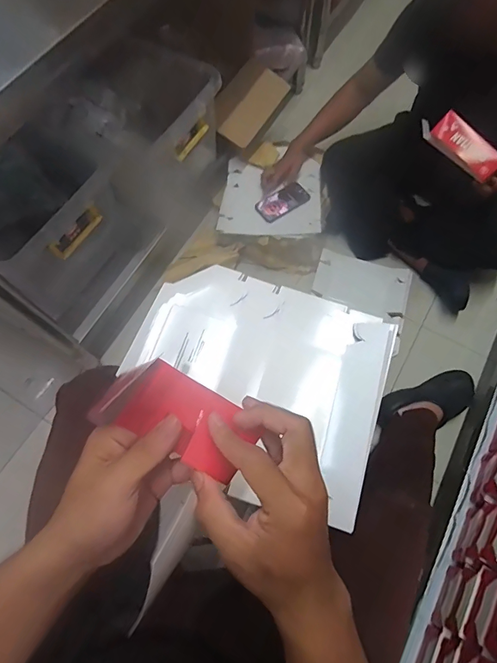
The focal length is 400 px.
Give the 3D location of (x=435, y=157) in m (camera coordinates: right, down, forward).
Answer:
(0.562, -0.524, 1.161)

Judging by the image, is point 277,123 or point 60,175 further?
point 277,123

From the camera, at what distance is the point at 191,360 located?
0.597 meters

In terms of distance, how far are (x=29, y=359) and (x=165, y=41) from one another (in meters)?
0.991

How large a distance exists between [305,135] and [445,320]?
27.86 inches

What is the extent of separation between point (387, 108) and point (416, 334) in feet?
2.337

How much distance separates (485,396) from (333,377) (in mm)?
655

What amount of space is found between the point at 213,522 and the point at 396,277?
3.671 feet

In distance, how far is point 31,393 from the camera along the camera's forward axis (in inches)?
45.78

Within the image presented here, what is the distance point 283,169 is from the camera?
47.10 inches

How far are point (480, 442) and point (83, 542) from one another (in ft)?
2.952

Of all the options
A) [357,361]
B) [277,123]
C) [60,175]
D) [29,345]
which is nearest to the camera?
[357,361]

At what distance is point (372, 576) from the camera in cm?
64.3

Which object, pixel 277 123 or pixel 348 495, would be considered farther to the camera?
pixel 277 123

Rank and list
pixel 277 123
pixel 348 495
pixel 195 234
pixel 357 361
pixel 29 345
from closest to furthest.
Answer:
pixel 348 495 → pixel 357 361 → pixel 29 345 → pixel 195 234 → pixel 277 123

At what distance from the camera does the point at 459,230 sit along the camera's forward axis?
114.2 cm

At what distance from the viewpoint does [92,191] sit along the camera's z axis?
0.879m

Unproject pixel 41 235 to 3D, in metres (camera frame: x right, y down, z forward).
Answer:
(-0.419, -0.195, 0.816)

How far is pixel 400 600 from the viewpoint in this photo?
23.15 inches

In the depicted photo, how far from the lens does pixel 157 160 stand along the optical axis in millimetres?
978

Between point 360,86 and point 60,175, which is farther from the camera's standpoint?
point 360,86

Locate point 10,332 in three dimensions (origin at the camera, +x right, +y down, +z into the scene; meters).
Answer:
(-0.659, 0.002, 1.123)

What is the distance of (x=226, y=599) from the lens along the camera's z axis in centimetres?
50.0
